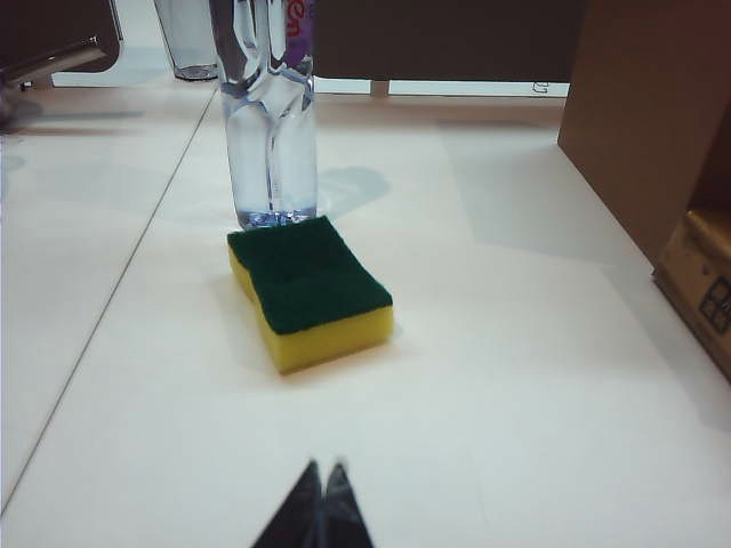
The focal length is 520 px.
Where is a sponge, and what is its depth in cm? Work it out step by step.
Pixel: (323, 308)
Edge pixels: (254, 305), (362, 267)
Size in the image = sqrt((362 - 254)**2 + (305 - 267)**2) = 114 px
Actual size ~ 6.8 cm
Depth = focal length * actual size / size in the image = 520 * 6.8 / 114 = 31.0 cm
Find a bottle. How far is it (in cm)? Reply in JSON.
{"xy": [263, 34], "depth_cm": 30.7}
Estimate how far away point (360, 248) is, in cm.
38.3
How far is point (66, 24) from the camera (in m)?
0.56
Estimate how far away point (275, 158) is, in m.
0.36
